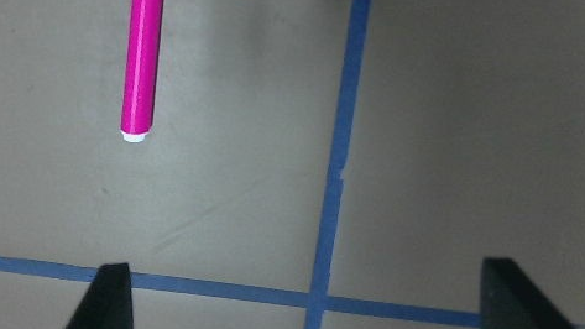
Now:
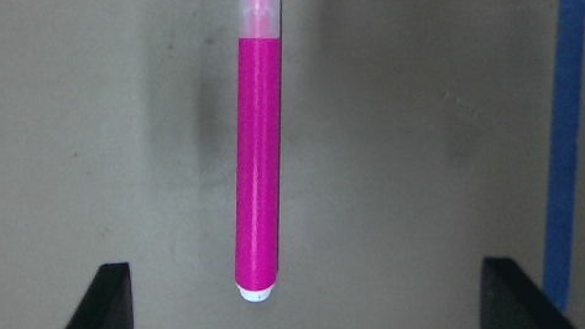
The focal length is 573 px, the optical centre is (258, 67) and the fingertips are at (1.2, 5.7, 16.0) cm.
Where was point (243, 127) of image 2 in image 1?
[134, 20]
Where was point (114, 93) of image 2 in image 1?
out of view
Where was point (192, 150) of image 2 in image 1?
[97, 35]
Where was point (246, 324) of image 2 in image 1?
[126, 160]
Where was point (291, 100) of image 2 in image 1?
[170, 7]
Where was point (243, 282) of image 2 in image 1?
[125, 128]
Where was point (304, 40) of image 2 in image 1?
out of view
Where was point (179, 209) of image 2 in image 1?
[85, 76]
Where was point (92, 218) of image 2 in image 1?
[22, 77]
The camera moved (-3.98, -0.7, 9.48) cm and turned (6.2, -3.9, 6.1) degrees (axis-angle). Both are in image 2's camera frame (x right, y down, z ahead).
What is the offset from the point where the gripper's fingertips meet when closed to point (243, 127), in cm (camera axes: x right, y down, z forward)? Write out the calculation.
Same point in image 1: (134, 20)
Lens distortion: small
Without the rotation = (134, 20) rotated by (-6.2, 3.9, -6.1) degrees = (174, 93)
Disparity in x = 174 - 243 = -69 px
Pixels from centre = 174 - 258 = -84 px
Depth = (focal length * move right - pixels from centre * move ahead) / disparity = (573 * (-3.98) - (-84) * 9.48) / (-69) = (-2280.54 - (-796.32)) / (-69) = -1484.22 / (-69) = 21.5 cm
Right of the camera = (x - centre x) * depth / focal length = (243 - 258) * 21.5 / 573 = -0.6 cm
Down from the camera = (y - centre y) * depth / focal length = (127 - 67) * 21.5 / 573 = 2.3 cm
Offset = (right, down, depth) - fingertips = (-0.6, 2.3, 21.5) - (1.2, 5.7, 16.0) = (-1.8, -3.4, 5.5) cm
If I closed now, would that point be between the fingertips? no
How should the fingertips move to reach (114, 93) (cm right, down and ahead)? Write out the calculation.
Same point in image 1: out of view, so can't triangulate
Depth ~ 22.1 cm
Right of the camera = (x - centre x) * depth / focal length = (114 - 258) * 22.1 / 573 = -5.6 cm
Down from the camera = (y - centre y) * depth / focal length = (93 - 67) * 22.1 / 573 = 1.0 cm
Offset = (right, down, depth) - fingertips = (-5.6, 1.0, 22.1) - (1.2, 5.7, 16.0) = (-6.8, -4.7, 6.1) cm
If I closed now, would that point be between the fingertips? no
